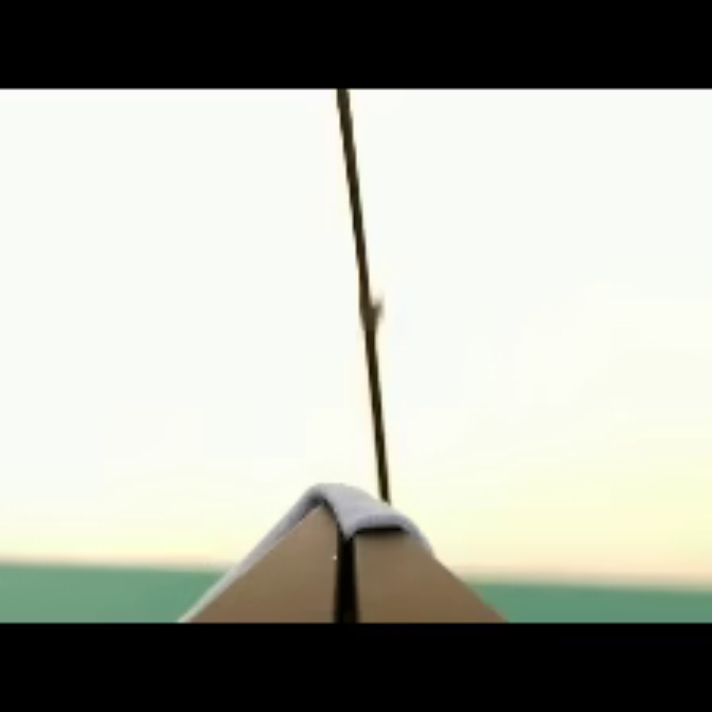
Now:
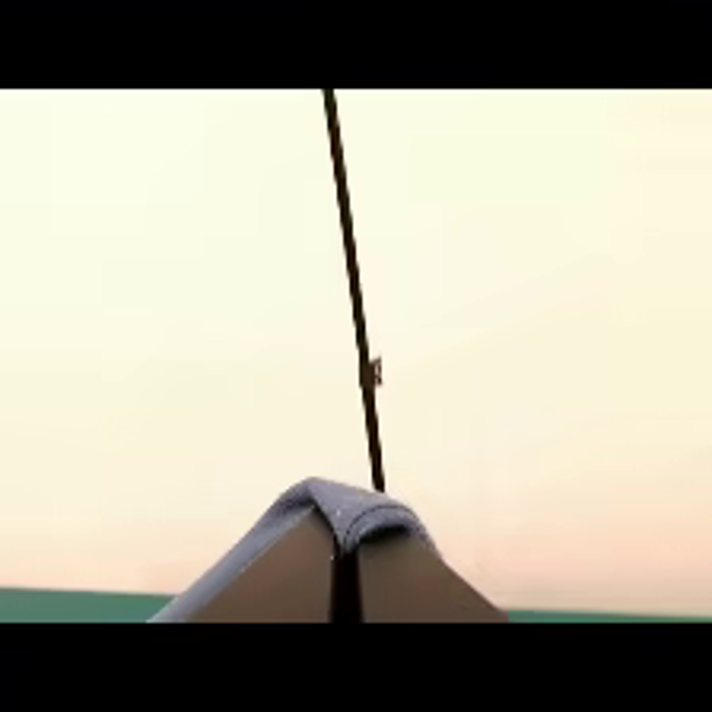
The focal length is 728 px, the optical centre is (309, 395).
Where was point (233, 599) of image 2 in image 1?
on the gripper
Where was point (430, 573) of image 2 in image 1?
on the gripper
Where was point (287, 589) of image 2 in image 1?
on the gripper
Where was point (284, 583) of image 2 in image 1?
on the gripper
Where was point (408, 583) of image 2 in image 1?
on the gripper
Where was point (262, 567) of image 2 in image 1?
on the gripper
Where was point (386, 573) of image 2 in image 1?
on the gripper
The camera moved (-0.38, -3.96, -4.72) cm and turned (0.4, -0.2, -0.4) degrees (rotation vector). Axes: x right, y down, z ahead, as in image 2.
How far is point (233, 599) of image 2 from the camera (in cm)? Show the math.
In image 1: it moves with the camera, so can't triangulate
Depth by eye ≈ 11.3 cm
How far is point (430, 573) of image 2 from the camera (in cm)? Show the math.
In image 1: it moves with the camera, so can't triangulate
Depth by eye ≈ 12.2 cm
